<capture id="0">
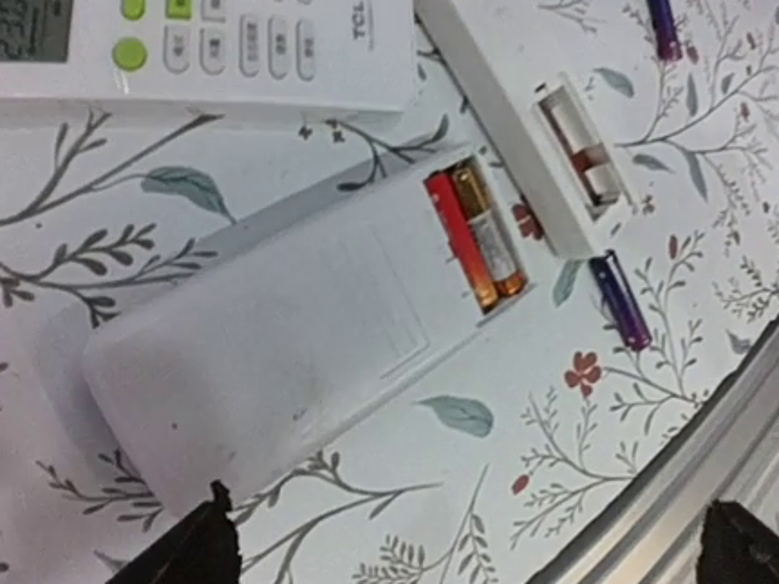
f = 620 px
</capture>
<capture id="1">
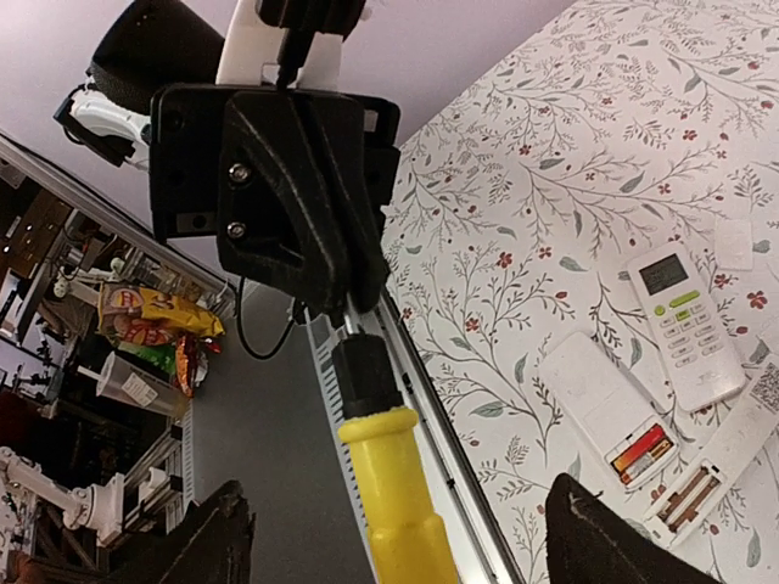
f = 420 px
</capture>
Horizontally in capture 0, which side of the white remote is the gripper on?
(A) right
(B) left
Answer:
(A)
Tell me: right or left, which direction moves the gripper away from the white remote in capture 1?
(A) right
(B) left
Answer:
(B)
